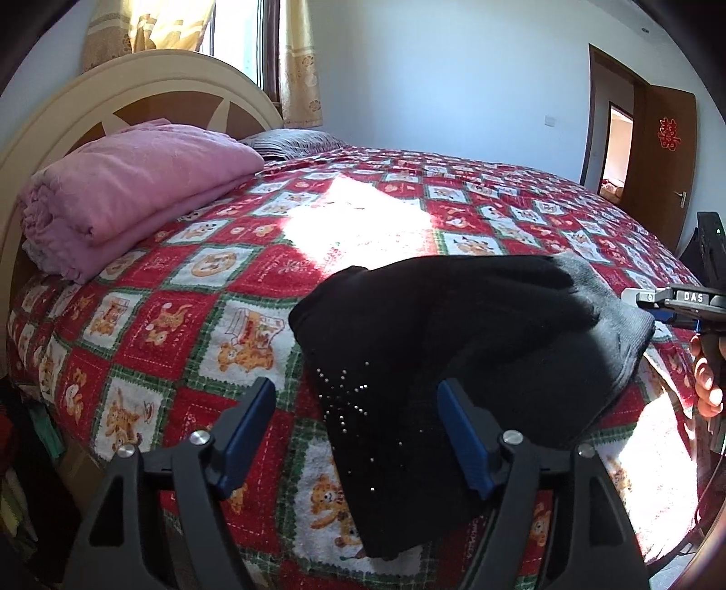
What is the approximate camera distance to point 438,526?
0.306ft

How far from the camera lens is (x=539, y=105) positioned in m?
1.45

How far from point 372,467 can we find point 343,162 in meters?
0.90

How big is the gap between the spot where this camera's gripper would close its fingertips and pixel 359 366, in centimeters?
0.9

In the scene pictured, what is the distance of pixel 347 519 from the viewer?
0.383ft

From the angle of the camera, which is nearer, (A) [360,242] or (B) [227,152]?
(A) [360,242]

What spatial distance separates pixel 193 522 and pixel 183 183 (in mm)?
523

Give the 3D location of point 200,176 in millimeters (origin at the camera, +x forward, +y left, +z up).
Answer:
(429, 296, 255)

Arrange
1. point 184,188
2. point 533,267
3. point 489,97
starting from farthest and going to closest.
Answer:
point 489,97 → point 184,188 → point 533,267

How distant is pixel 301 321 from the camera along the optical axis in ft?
0.53

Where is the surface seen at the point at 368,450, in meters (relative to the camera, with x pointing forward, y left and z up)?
(0.116, -0.006, -0.065)

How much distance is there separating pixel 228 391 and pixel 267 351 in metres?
0.04

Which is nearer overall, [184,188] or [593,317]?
[593,317]

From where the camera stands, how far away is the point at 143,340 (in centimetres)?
19.4

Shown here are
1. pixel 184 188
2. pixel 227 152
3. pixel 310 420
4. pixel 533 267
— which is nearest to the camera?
pixel 310 420

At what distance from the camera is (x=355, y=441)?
4.66 inches

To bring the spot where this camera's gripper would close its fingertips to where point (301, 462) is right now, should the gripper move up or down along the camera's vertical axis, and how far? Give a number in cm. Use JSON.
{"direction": "down", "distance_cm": 5.2}

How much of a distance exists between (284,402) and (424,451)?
88 mm

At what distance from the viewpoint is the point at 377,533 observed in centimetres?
9.6

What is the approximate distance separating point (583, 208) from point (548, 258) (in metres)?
0.74

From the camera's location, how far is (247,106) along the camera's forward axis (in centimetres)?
101.5

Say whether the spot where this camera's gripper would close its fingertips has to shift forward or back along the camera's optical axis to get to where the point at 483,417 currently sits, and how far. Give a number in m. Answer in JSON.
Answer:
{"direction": "back", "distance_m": 0.050}

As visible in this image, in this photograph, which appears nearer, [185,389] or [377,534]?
[377,534]

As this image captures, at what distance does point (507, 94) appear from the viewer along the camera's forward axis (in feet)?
4.86

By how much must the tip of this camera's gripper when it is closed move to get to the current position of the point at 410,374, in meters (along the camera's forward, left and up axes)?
(0.006, -0.028, 0.002)

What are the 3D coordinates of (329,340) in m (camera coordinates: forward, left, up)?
(0.144, 0.013, -0.016)

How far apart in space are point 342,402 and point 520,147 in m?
2.57
